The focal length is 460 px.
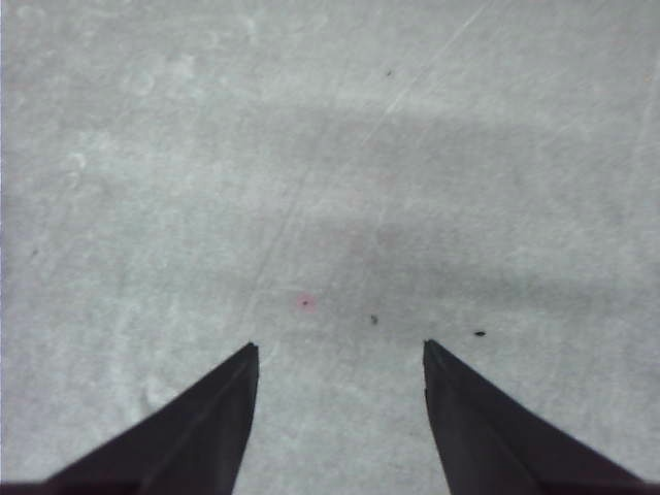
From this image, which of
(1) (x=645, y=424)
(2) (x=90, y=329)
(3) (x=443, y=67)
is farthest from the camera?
(3) (x=443, y=67)

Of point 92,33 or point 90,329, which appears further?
point 92,33

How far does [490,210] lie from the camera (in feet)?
0.816

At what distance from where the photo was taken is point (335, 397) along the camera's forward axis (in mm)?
232

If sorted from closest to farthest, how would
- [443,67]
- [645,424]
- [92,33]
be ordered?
[645,424], [443,67], [92,33]

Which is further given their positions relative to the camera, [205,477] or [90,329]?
[90,329]

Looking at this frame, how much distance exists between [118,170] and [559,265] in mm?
250

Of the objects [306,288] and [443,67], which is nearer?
[306,288]

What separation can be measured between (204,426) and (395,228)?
7.06 inches

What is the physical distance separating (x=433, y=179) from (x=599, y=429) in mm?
145

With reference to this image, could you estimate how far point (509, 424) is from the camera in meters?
0.082

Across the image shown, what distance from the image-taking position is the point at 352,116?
27.0 cm

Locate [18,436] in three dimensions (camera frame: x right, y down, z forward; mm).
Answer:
(-165, 98, 240)

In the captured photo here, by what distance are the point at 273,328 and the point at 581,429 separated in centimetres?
15.5

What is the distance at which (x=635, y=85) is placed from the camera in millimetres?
259

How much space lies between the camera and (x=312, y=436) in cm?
22.8

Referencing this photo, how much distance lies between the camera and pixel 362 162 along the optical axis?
0.262 metres

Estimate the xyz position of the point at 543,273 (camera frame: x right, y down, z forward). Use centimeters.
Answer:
(10.4, 1.4, 23.8)

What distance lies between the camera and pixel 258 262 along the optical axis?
0.829 ft

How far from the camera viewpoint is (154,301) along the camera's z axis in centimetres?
25.2

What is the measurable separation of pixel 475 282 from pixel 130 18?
26.9cm

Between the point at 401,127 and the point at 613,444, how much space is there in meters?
0.190

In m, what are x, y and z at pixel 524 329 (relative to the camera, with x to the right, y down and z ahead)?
(0.092, 0.041, 0.232)
